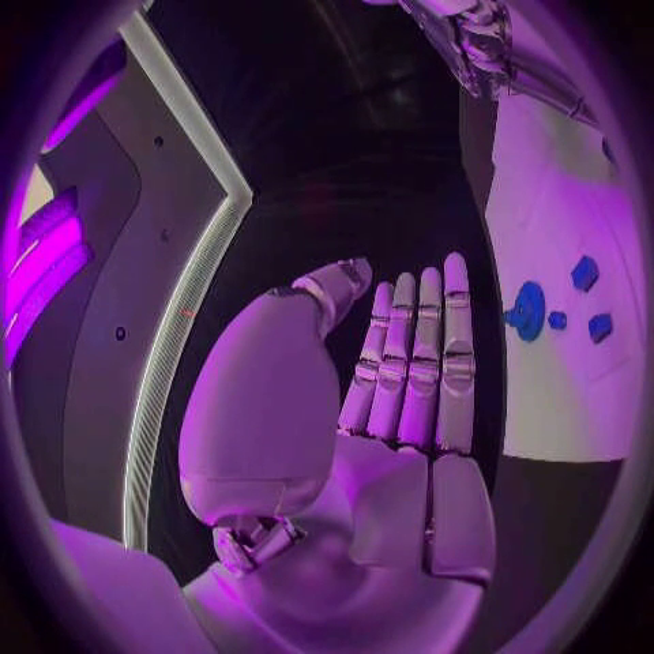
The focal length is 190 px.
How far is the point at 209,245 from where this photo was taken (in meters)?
1.207

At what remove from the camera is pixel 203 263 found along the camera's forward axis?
47.23 inches
